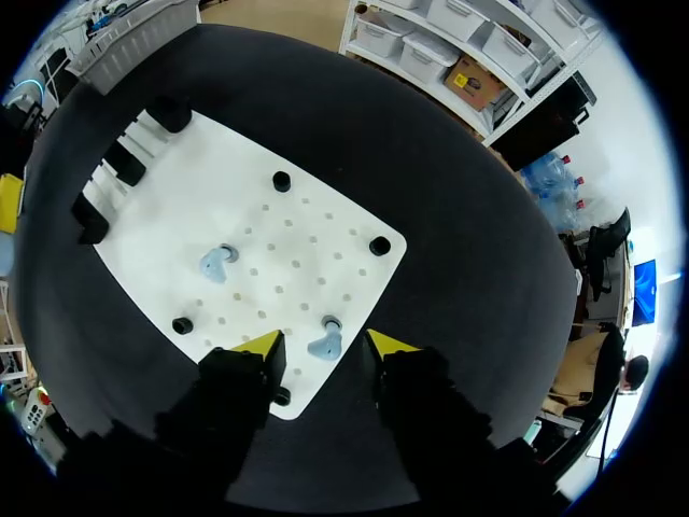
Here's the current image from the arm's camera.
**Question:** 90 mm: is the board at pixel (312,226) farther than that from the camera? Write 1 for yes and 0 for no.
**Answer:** 1

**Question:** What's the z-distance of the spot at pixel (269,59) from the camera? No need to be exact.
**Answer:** about 19 cm

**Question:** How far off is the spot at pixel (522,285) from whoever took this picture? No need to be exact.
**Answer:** about 18 cm

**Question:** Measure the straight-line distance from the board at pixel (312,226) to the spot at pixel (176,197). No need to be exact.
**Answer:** about 11 cm

